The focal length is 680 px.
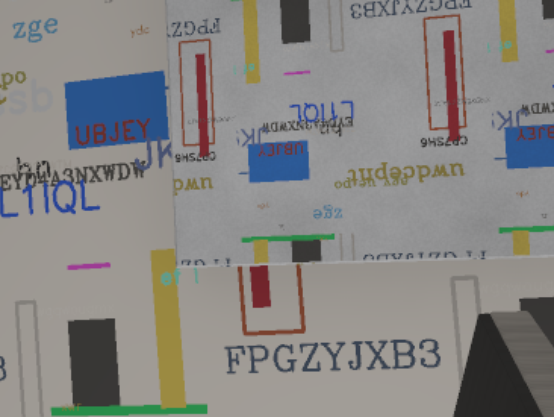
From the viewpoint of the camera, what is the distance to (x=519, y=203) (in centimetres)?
20.6

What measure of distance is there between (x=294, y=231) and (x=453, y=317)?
0.062 metres

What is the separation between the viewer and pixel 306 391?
23.8cm

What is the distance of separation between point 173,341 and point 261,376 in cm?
3.4

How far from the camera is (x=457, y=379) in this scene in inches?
9.06

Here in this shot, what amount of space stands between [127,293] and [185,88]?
7.9cm

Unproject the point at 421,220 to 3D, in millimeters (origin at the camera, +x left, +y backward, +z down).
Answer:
(-44, -210, 4)

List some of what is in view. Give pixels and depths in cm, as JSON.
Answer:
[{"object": "box", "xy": [397, 78], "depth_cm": 21.1}]

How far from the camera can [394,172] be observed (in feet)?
0.693

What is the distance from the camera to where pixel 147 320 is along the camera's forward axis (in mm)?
246

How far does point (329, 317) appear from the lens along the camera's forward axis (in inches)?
9.31

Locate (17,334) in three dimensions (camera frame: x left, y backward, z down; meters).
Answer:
(0.098, -0.254, 0.048)

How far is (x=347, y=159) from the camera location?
0.701 ft

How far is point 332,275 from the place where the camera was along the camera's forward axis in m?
0.236

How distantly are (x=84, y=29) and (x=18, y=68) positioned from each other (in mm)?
30
